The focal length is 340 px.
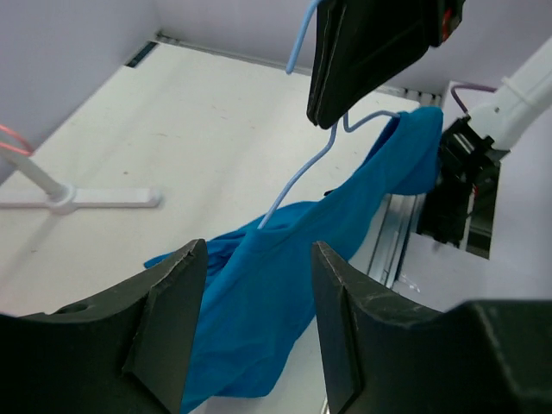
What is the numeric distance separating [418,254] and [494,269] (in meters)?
0.12

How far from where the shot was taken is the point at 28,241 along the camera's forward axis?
0.59 metres

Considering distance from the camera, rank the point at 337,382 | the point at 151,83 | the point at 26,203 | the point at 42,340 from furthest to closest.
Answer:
the point at 151,83, the point at 26,203, the point at 337,382, the point at 42,340

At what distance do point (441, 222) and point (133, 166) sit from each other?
57.3 centimetres

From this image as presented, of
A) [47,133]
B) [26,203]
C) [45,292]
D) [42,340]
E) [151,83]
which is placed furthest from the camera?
[151,83]

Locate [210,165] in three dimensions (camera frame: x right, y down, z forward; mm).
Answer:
(-115, -87, 654)

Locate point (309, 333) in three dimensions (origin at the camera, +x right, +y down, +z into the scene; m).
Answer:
(0.057, 0.176, 0.482)

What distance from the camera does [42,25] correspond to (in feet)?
2.10

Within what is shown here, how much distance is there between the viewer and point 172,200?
616 mm

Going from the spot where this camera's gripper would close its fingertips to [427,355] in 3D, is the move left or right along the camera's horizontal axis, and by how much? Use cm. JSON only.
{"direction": "right", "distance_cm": 2.6}

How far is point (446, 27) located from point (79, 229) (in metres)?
0.61

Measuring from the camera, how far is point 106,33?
770 millimetres

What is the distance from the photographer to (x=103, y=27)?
2.486 feet

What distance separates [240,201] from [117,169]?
260 mm

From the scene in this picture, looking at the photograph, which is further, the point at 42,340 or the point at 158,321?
the point at 158,321

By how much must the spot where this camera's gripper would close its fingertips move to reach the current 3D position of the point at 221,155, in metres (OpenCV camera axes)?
(-0.089, -0.124, 0.515)

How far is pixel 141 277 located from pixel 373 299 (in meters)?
0.07

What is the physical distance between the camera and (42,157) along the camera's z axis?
68.9cm

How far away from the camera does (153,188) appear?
23.76 inches

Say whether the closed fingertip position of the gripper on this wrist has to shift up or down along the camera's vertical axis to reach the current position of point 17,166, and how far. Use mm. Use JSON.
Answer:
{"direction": "up", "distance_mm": 84}

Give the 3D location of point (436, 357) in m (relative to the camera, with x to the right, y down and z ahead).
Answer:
(0.021, 0.018, 0.042)

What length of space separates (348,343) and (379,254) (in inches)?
19.52

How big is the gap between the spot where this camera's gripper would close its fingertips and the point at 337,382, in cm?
7.2

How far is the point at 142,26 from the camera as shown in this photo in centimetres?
85.8

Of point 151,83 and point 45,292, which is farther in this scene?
point 151,83

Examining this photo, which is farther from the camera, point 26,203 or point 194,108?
point 194,108

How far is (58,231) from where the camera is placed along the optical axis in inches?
23.40
